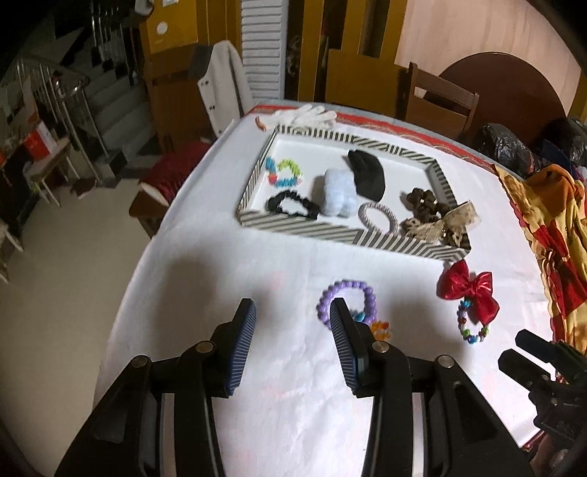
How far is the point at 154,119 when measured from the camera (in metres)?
0.79

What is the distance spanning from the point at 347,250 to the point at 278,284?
100 millimetres

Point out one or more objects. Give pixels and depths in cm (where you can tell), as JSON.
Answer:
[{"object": "multicolour bead bracelet", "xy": [473, 328]}, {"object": "purple bead bracelet", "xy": [347, 290]}, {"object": "floor", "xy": [55, 275]}, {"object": "red bow", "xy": [470, 290], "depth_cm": 24.0}, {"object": "striped tray", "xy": [323, 231], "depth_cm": 27.4}, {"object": "white glove", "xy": [305, 116], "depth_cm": 47.3}]

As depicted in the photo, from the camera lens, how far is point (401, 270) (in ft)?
0.89

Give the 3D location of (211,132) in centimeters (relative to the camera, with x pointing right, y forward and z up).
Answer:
(-38.9, 90.8, 53.3)

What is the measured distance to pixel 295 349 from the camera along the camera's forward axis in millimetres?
216

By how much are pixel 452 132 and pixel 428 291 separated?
98.7cm

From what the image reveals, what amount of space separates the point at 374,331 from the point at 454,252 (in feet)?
0.55

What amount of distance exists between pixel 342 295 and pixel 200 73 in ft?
3.29

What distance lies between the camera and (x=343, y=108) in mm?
549

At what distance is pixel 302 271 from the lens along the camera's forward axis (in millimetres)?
265

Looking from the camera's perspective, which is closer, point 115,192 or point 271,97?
point 271,97

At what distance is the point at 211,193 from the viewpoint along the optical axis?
0.33 metres

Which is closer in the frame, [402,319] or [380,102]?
[402,319]

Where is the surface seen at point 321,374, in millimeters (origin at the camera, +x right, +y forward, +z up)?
(28, 202, -131)

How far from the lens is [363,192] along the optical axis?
327 millimetres

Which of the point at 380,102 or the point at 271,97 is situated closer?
the point at 380,102

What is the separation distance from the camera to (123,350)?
19.2cm
